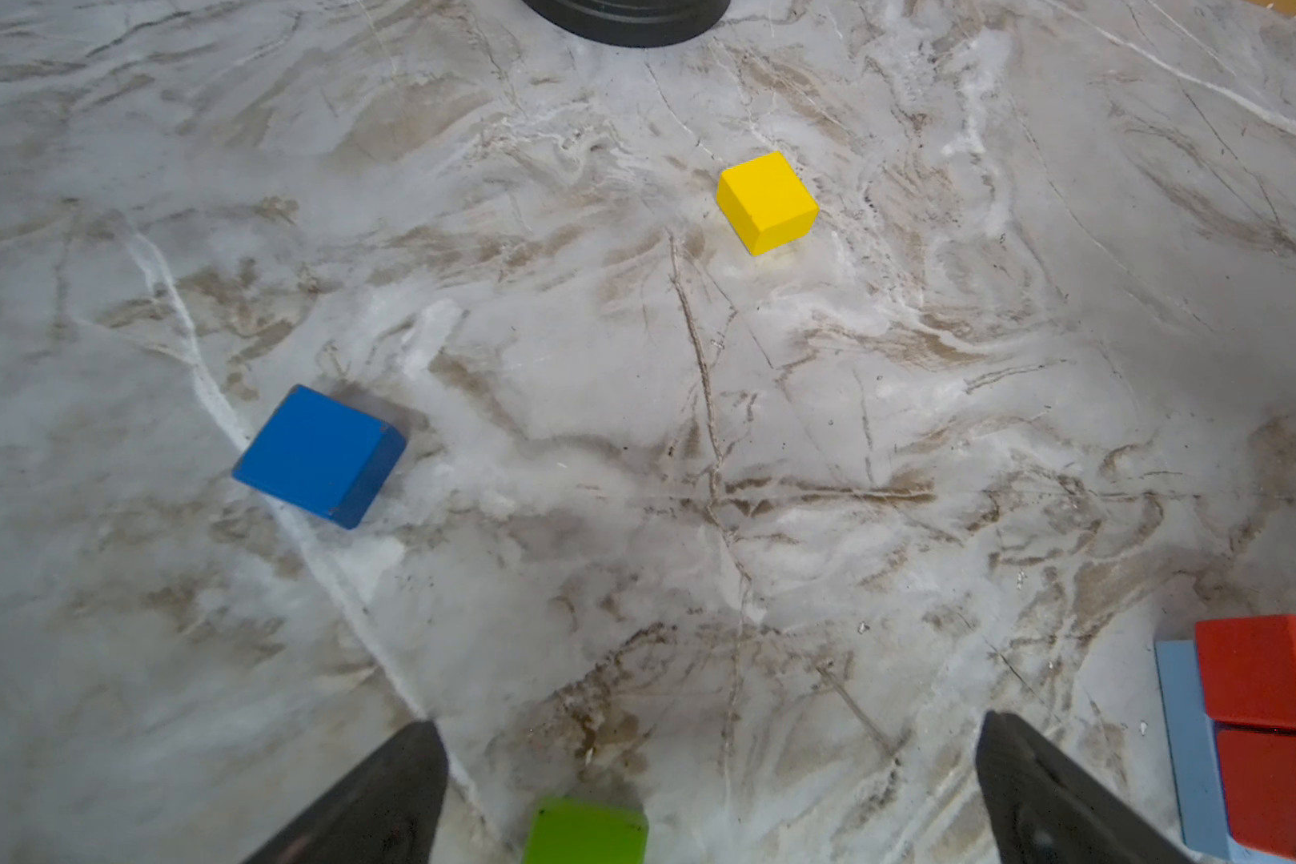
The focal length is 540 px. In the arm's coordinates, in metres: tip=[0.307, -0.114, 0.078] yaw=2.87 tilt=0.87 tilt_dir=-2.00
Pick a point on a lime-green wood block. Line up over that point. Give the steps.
Lime-green wood block: at (582, 849)
Where the gripper would land: (666, 729)
Offset right in the picture ≈ -0.021 m
Offset up in the picture ≈ -0.024 m
Picture right, in the arm's axes = (cos(yaw), sin(yaw)) = (cos(2.87), sin(2.87)) = (-0.963, 0.268)
Picture up, in the arm's axes = (-sin(yaw), cos(yaw)) = (-0.268, -0.963)
Move = offset right × picture right + offset up × picture up = -0.021 × (-0.963, 0.268) + (-0.024) × (-0.268, -0.963) = (0.027, 0.017) m
New position = tip + move = (0.307, -0.114) + (0.027, 0.017) = (0.334, -0.097) m
Length of the move = √(0.027² + 0.017²) = 0.032 m
Lined up before moving (within 0.02 m)? 0.032 ≥ 0.02, so no
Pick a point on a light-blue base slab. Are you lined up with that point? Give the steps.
Light-blue base slab: at (1188, 741)
Where the gripper would land: (666, 729)
Offset right in the picture ≈ 0.174 m
Offset up in the picture ≈ -0.006 m
Picture right, in the arm's axes = (cos(yaw), sin(yaw)) = (cos(2.87), sin(2.87)) = (-0.963, 0.268)
Picture up, in the arm's axes = (-sin(yaw), cos(yaw)) = (-0.268, -0.963)
Move = offset right × picture right + offset up × picture up = 0.174 × (-0.963, 0.268) + (-0.006) × (-0.268, -0.963) = (-0.166, 0.052) m
New position = tip + move = (0.307, -0.114) + (-0.166, 0.052) = (0.141, -0.062) m
Length of the move = √((-0.166)² + 0.052²) = 0.174 m
Lined up (within 0.02 m)? 0.174 ≥ 0.02, so no
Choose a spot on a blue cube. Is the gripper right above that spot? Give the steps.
Blue cube: at (318, 455)
Where the gripper would land: (666, 729)
Offset right in the picture ≈ -0.103 m
Offset up in the picture ≈ 0.069 m
Picture right, in the arm's axes = (cos(yaw), sin(yaw)) = (cos(2.87), sin(2.87)) = (-0.963, 0.268)
Picture up, in the arm's axes = (-sin(yaw), cos(yaw)) = (-0.268, -0.963)
Move = offset right × picture right + offset up × picture up = -0.103 × (-0.963, 0.268) + 0.069 × (-0.268, -0.963) = (0.081, -0.094) m
New position = tip + move = (0.307, -0.114) + (0.081, -0.094) = (0.388, -0.208) m
Length of the move = √(0.081² + (-0.094)²) = 0.124 m
Lined up (within 0.02 m)? 0.124 ≥ 0.02, so no
